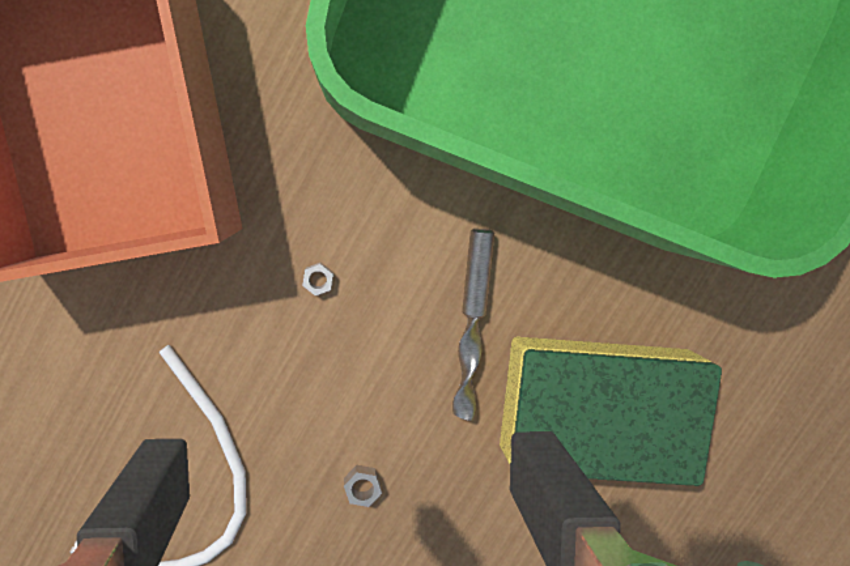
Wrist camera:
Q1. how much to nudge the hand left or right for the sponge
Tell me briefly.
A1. About 0.117 metres right.

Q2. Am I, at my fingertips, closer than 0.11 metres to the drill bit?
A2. no

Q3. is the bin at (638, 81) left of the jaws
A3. no

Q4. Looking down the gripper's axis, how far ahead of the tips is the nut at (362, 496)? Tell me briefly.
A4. 0.151 metres forward.

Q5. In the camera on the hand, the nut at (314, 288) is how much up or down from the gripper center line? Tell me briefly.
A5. 0.011 metres up in the tool frame.

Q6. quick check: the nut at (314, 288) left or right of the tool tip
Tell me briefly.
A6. Left, that's it.

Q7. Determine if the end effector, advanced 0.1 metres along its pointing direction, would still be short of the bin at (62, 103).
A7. yes

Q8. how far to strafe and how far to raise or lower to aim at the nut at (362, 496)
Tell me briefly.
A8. The offset is 0.007 metres right and 0.092 metres down.

